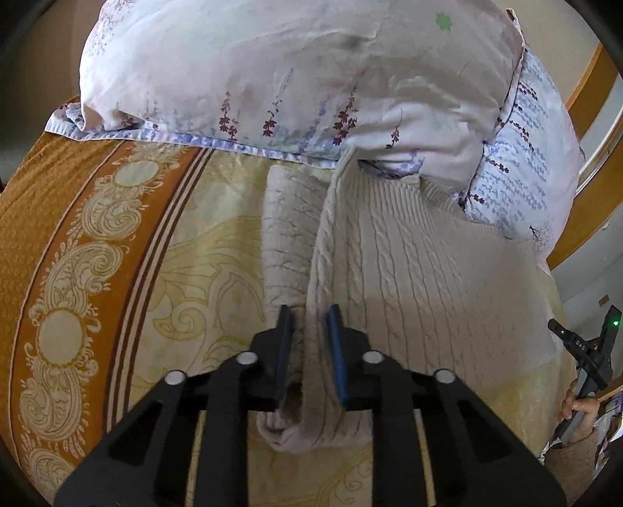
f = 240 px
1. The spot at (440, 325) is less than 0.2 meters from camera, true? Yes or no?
Yes
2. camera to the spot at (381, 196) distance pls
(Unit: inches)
8.5
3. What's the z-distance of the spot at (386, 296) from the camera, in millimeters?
150
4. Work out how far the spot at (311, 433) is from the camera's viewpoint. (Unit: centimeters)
8.9
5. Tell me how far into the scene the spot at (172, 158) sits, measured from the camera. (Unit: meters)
0.187
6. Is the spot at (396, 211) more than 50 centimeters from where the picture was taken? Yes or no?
No
